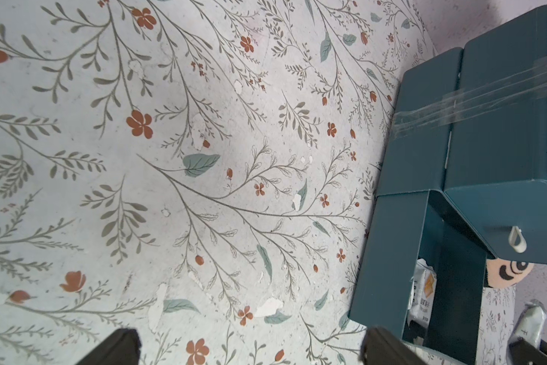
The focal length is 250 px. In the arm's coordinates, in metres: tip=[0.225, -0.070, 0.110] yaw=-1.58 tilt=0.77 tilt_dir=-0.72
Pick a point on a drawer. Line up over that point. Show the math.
Drawer: at (498, 132)
Spot straight below the gripper: (180, 284)
Gap right in the picture ≈ 0.264 m
Gap up in the picture ≈ 0.120 m
Picture right, in the arm's axes = (cos(yaw), sin(yaw)) = (cos(-1.58), sin(-1.58)) = (-0.009, -1.000)
Picture up, in the arm's axes = (-sin(yaw), cos(yaw)) = (1.000, -0.009)
Move = gap right · picture right + gap up · picture up = 0.264 · (-0.009, -1.000) + 0.120 · (1.000, -0.009) = (0.118, -0.265) m
New position = tip + move = (0.225, -0.070) + (0.118, -0.265) = (0.343, -0.335) m
Distance to move = √(0.118² + (-0.265)²) = 0.290 m
Lined up before the move (within 0.02 m)? 0.290 ≥ 0.02, so no
